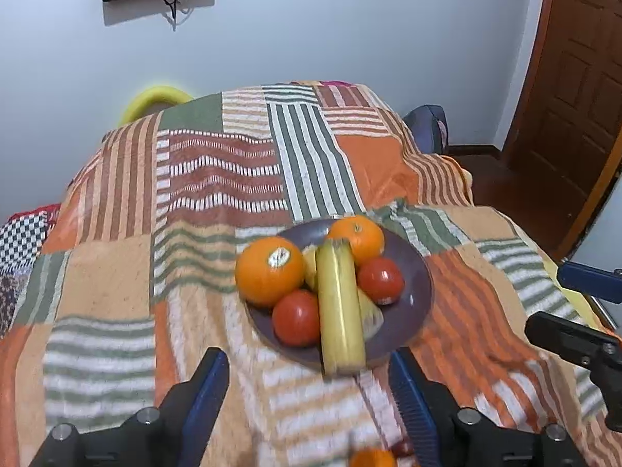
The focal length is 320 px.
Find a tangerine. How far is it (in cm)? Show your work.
Location: (271, 264)
Opposite edges: (238, 290), (298, 248)
Size in the image = √((298 − 238)² + (290 − 248)²) = 73 px
True size ≈ 6.6 cm
Distance = focal length × true size ÷ size in the image = 320 × 6.6 ÷ 73 = 28.9 cm
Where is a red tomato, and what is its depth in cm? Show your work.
Location: (296, 320)
Opposite edges: (294, 291), (297, 346)
Size in the image = √((297 − 294)² + (346 − 291)²) = 55 px
True size ≈ 4.7 cm
Distance = focal length × true size ÷ size in the image = 320 × 4.7 ÷ 55 = 27.3 cm
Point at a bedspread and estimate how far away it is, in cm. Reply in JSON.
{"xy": [127, 294], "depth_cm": 31.2}
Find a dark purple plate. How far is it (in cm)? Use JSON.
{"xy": [405, 317], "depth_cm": 29.5}
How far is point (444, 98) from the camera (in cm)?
148.1
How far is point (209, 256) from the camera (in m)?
0.35
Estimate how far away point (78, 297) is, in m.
0.28
